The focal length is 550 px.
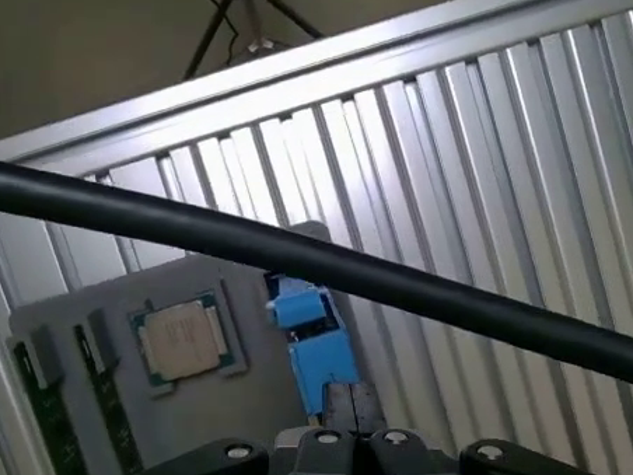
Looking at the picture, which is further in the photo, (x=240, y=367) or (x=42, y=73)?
(x=42, y=73)

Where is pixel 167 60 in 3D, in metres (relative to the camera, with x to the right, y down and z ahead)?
(-0.314, -0.371, 1.161)

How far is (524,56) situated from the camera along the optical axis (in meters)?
0.348

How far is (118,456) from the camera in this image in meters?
0.320

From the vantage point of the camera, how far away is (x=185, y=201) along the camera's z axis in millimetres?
344

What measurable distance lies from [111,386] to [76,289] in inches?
2.54

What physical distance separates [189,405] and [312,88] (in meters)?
0.213

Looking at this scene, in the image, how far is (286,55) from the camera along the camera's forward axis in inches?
13.48

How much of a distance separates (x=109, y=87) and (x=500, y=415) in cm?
106.7

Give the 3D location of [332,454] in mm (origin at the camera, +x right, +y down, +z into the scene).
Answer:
(3, 42, 104)

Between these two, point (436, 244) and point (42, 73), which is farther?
point (42, 73)

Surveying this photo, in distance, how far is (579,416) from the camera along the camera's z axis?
358 mm

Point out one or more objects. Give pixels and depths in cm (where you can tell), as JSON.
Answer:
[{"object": "disk", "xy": [311, 335], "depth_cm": 18.8}, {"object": "black cable", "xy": [282, 251]}, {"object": "chip", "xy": [185, 341], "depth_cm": 32.6}]

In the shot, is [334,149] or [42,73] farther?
[42,73]

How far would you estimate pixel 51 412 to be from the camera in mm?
323

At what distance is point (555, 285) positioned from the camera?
35.3 cm

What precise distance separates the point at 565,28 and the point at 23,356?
1.260 ft

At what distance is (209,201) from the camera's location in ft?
1.131
